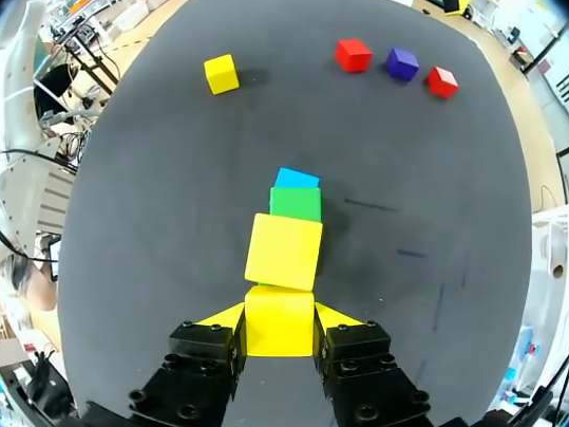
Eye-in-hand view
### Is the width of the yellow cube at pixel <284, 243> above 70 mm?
no

